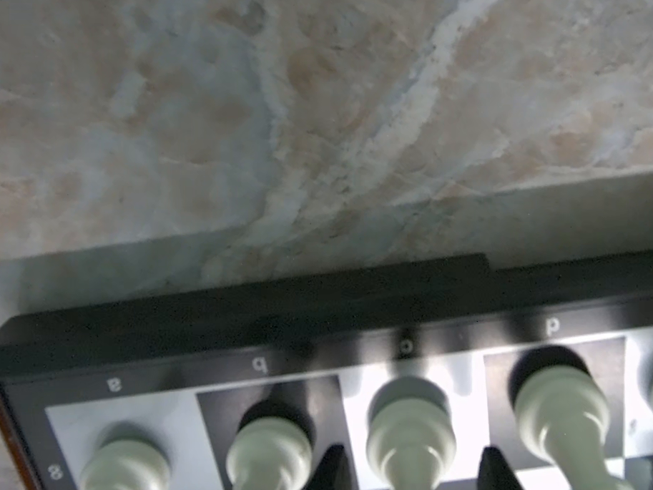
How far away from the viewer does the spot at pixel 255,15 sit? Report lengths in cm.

The camera is 10.0 cm from the spot at pixel 255,15.

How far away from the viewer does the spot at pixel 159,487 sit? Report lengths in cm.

The camera is 12.0 cm from the spot at pixel 159,487.

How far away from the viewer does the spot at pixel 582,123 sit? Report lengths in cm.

The camera is 9.8 cm from the spot at pixel 582,123.

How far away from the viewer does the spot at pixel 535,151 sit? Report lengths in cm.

The camera is 10.1 cm from the spot at pixel 535,151.

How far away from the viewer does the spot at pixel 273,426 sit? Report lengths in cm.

The camera is 11.3 cm from the spot at pixel 273,426.

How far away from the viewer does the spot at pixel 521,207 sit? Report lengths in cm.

The camera is 10.7 cm from the spot at pixel 521,207.

